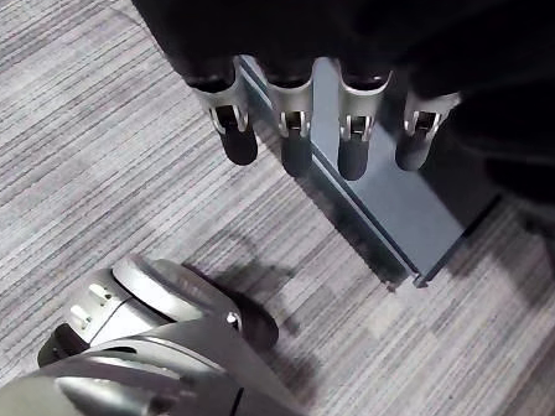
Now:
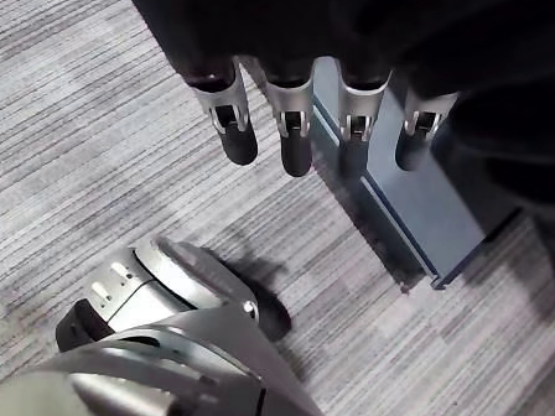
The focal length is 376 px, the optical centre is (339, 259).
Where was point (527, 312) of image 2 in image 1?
[515, 300]
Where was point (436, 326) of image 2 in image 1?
[426, 322]
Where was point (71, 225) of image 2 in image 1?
[49, 253]
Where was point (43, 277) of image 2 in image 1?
[25, 308]
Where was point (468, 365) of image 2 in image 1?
[461, 358]
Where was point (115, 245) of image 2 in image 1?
[95, 269]
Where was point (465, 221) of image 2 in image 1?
[443, 217]
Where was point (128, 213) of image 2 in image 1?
[106, 236]
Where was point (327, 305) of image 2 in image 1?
[315, 310]
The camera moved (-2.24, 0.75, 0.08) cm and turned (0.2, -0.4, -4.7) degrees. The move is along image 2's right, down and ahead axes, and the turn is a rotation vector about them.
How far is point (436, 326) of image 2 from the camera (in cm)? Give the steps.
Match in image 1: (426, 322)
Lens distortion: small
With the camera's turn undone = (426, 322) rotated by (-0.2, 0.4, 4.7) degrees = (423, 330)
Shift in x = 423 - 436 = -13 px
Pixels from centre = 423 - 339 = 84 px
Depth = (focal length * move right - pixels from centre * move ahead) / shift = (376 * (-2.24) - 84 * 0.08) / (-13) = (-842.24 - 6.72) / (-13) = -848.96 / (-13) = 65.3 cm
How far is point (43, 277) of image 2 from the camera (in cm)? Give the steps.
Match in image 1: (25, 308)
Lens distortion: small
With the camera's turn undone = (25, 308) rotated by (-0.2, 0.4, 4.7) degrees = (26, 283)
Shift in x = 26 - 43 = -17 px
Pixels from centre = 26 - 339 = -313 px
Depth = (focal length * move right - pixels from centre * move ahead) / shift = (376 * (-2.24) - (-313) * 0.08) / (-17) = (-842.24 - (-25.04)) / (-17) = -817.2 / (-17) = 48.1 cm
